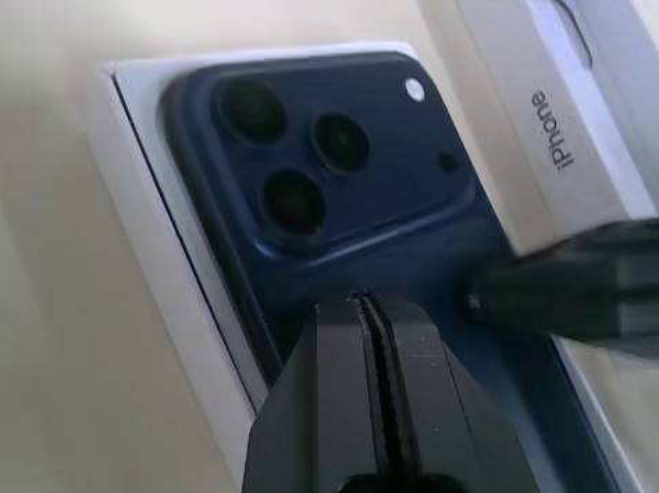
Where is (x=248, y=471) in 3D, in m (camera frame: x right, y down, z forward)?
(-0.009, 0.026, 0.062)

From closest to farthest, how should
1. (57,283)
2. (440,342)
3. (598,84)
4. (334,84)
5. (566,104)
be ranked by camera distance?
(440,342) < (57,283) < (334,84) < (566,104) < (598,84)

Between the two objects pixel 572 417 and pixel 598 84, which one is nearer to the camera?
pixel 572 417

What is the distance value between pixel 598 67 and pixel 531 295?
0.612 feet

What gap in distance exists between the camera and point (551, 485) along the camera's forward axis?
120 millimetres

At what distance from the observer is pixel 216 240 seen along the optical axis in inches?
3.87

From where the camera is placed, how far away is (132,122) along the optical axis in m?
0.101

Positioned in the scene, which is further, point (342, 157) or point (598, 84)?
point (598, 84)

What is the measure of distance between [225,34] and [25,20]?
0.049 m

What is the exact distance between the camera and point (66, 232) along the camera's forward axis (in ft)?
0.345

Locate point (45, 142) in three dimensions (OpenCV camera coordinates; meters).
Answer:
(-0.057, -0.021, 0.109)

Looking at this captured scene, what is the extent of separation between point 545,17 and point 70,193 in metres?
0.226

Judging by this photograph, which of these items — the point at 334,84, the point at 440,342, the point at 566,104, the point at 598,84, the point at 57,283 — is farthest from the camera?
the point at 598,84

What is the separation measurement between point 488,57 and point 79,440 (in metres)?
0.192

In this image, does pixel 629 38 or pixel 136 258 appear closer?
pixel 136 258

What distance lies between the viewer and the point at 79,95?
11.6 cm

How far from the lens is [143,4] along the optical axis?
0.439ft

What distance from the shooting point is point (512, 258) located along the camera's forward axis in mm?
136

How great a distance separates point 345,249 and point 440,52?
12.0 cm

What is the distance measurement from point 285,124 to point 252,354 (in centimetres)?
4.7

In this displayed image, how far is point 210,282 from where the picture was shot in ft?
0.319

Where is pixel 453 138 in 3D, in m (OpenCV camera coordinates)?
(0.032, -0.028, 0.142)

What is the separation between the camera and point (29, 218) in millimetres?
102
